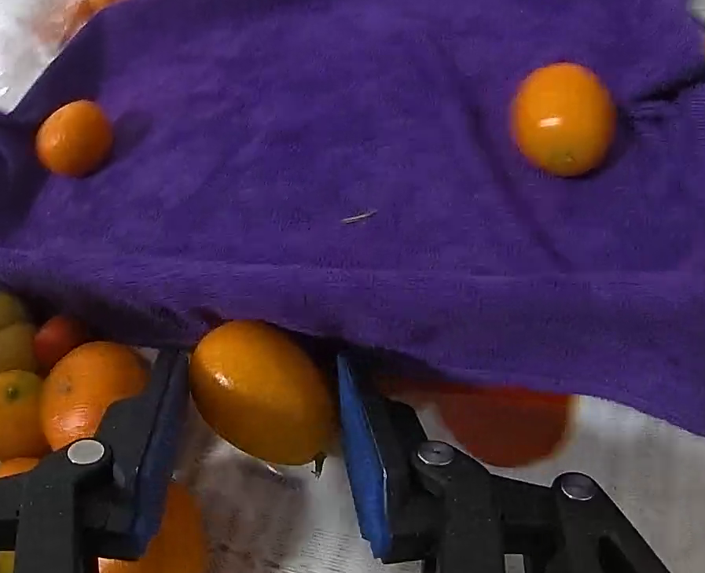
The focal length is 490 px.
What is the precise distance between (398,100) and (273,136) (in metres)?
0.052

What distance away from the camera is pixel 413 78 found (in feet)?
0.601

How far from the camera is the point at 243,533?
0.386 ft

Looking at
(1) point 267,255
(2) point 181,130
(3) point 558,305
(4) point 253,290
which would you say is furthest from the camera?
(2) point 181,130

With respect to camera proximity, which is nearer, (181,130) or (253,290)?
(253,290)

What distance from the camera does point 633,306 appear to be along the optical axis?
0.087m

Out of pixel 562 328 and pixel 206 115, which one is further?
pixel 206 115

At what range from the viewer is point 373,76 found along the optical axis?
190 mm

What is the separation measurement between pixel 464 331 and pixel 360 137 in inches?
3.78

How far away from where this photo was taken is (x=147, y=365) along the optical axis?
0.425ft

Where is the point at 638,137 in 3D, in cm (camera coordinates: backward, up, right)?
(-13.7, 4.5, 9.9)

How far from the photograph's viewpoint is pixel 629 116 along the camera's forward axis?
0.459 ft

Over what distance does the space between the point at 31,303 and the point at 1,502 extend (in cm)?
12.1

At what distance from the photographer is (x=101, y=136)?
0.666ft

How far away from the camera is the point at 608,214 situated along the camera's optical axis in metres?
0.131

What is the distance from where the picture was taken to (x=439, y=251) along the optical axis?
14.2cm

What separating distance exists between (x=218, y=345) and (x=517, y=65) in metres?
0.154

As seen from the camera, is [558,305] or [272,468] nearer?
[558,305]

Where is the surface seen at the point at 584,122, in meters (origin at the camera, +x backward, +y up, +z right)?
(-0.124, 0.045, 0.070)

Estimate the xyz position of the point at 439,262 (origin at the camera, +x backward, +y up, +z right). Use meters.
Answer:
(-0.140, 0.007, 0.026)

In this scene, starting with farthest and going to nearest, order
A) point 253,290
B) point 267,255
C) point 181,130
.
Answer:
point 181,130 → point 267,255 → point 253,290

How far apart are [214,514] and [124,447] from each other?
5.7cm
